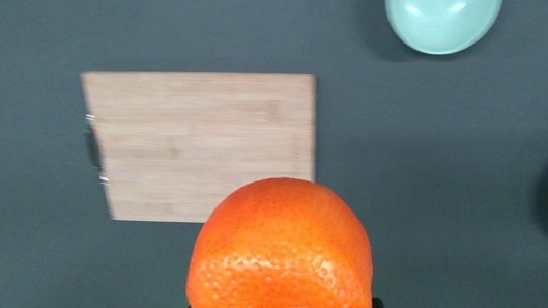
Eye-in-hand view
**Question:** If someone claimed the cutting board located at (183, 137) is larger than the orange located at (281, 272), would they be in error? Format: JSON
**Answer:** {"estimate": "no"}

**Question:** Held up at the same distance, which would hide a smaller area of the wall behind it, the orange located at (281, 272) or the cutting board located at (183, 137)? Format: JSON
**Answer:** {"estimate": "the orange"}

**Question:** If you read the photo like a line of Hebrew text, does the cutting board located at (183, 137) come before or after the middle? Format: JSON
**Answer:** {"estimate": "after"}

